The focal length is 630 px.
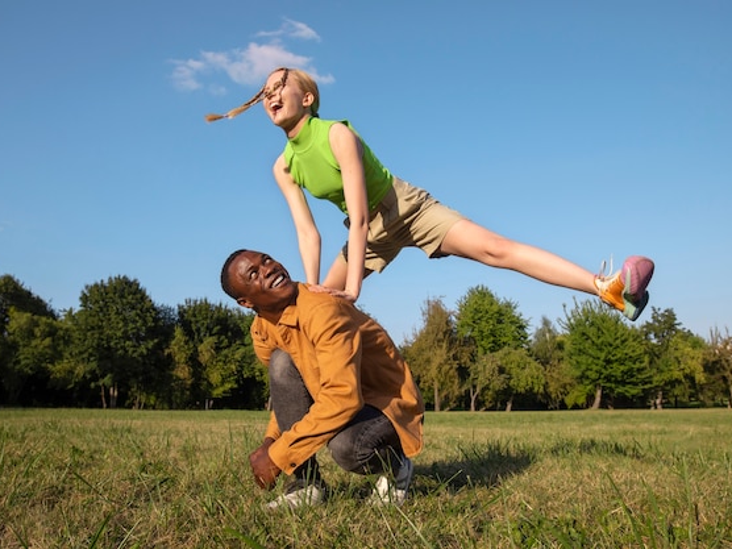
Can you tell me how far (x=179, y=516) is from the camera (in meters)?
2.29

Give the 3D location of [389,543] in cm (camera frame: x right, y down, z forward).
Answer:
(8, 89, 206)

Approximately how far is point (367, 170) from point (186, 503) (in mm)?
2150

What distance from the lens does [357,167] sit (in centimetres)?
351

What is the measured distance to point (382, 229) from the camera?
4.00 metres

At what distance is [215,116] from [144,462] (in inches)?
82.3

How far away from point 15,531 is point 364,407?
141 centimetres

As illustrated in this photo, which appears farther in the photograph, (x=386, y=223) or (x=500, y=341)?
(x=500, y=341)

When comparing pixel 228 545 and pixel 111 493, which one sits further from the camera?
pixel 111 493

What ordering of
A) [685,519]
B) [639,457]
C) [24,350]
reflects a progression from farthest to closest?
[24,350] → [639,457] → [685,519]

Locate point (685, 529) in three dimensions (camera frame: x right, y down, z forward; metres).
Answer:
(1.08, 0.86, 2.14)

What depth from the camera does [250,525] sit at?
218cm

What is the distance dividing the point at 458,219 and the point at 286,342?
1561 mm

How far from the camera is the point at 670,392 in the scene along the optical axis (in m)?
55.6

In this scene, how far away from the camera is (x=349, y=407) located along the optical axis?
2.57 m

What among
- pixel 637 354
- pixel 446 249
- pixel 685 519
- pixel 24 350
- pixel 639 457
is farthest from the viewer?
pixel 637 354

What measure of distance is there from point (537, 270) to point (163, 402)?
1712 inches

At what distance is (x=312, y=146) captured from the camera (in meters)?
3.66

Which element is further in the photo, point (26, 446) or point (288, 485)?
point (26, 446)

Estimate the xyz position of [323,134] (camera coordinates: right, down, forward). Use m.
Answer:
(-0.25, -0.81, 3.61)

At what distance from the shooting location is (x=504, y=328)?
172ft

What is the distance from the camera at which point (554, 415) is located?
25.4 meters

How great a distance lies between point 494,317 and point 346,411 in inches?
2013
